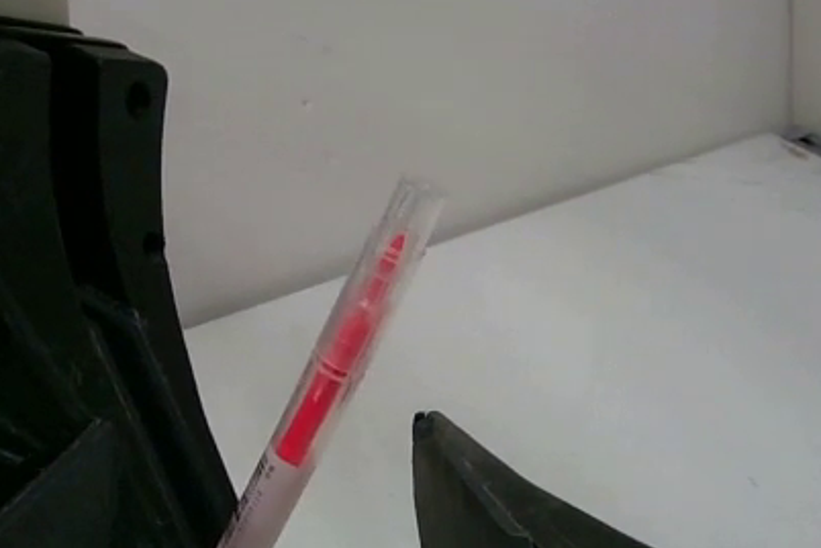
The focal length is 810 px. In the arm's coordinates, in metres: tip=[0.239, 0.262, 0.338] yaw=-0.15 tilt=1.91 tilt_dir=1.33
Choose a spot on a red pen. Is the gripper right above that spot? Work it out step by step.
Red pen: pixel (315, 412)
Spot straight below the gripper: (272, 449)
Gap right in the picture ≈ 0.010 m
Gap up in the picture ≈ -0.002 m
Picture right, in the arm's axes = (cos(yaw), sin(yaw)) = (cos(-0.15), sin(-0.15)) = (0.989, -0.149)
Picture up, in the arm's axes = (-sin(yaw), cos(yaw)) = (0.149, 0.989)
Move = gap right × picture right + gap up × picture up = 0.010 × (0.989, -0.149) + (-0.002) × (0.149, 0.989) = (0.010, -0.003) m
New position = tip + move = (0.239, 0.262) + (0.010, -0.003) = (0.249, 0.259) m
Length of the move = √(0.010² + (-0.003)²) = 0.010 m
Lined up (within 0.02 m)? 0.010 < 0.02, so yes
